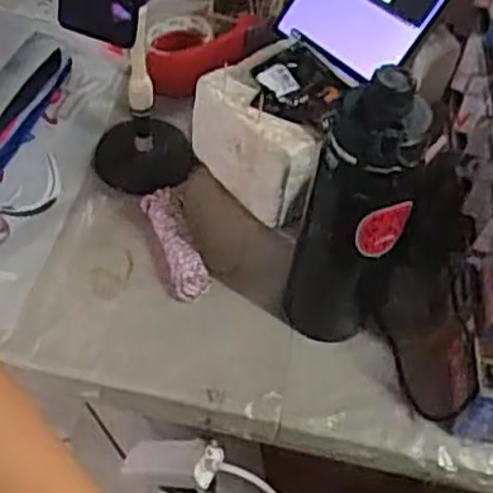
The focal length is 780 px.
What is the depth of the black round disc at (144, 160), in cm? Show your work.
Edge pixels: (92, 158), (195, 158)
Actual size ~ 11.5 cm
Size in the image = 195 - 92 = 103 px
Distance = focal length * actual size / size in the image = 780 * 11.5 / 103 = 87.1 cm
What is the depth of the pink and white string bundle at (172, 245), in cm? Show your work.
Edge pixels: (155, 191), (196, 299)
Actual size ~ 11.5 cm
Size in the image = sqrt((196 - 155)**2 + (299 - 191)**2) = 116 px
Distance = focal length * actual size / size in the image = 780 * 11.5 / 116 = 77.3 cm
